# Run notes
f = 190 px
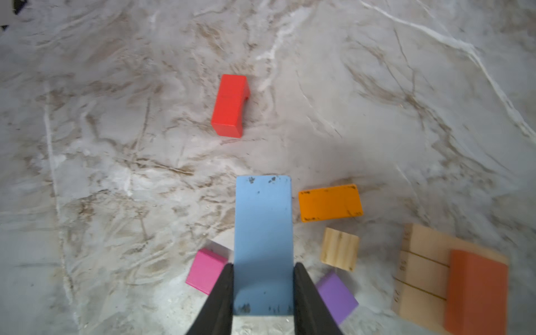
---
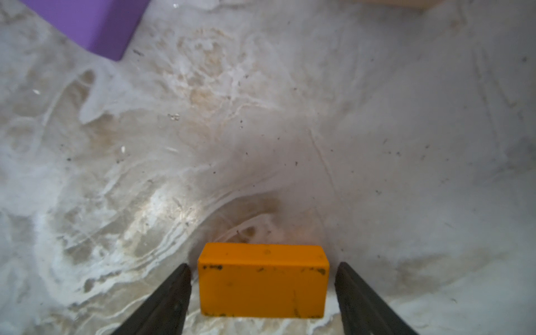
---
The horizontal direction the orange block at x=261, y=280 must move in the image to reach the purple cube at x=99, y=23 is left.
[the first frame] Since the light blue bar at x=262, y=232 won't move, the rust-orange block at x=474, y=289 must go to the left in the image to meet it.
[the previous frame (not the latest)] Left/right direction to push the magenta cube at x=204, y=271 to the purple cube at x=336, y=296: right.
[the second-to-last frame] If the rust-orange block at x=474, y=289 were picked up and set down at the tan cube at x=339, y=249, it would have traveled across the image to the left.
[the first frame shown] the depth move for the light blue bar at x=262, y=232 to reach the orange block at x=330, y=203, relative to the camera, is farther
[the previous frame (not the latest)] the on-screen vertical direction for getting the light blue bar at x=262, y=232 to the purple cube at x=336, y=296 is down
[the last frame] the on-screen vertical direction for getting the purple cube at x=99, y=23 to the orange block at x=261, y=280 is down
